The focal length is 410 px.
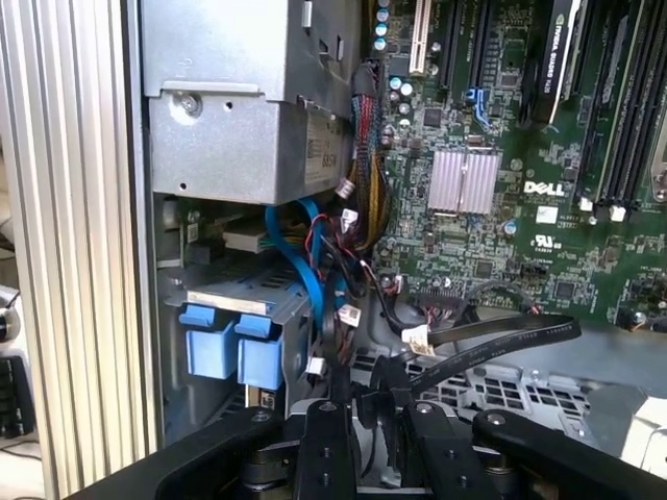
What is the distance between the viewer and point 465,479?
0.256 feet

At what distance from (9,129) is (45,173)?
54mm

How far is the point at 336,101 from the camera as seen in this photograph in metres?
0.242

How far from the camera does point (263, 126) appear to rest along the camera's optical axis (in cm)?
17.3

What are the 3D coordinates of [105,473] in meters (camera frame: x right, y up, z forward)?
(-0.273, -0.262, 0.486)

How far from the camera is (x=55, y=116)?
1.273 feet

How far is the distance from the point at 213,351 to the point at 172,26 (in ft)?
0.503

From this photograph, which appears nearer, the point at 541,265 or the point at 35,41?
the point at 541,265

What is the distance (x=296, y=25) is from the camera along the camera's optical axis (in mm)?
170

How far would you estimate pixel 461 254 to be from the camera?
0.307m

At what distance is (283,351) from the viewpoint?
0.207 meters

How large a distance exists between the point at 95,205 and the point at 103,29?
6.26 inches

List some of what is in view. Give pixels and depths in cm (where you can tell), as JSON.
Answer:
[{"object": "disk", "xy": [261, 363], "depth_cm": 21.1}, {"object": "black flat wire", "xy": [501, 343]}]

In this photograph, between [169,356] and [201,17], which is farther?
[169,356]

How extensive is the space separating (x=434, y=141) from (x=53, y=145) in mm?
361

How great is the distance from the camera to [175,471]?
0.274ft

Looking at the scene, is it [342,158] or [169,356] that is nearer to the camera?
[169,356]

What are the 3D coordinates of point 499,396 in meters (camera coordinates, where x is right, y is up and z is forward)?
(0.124, -0.106, 0.306)
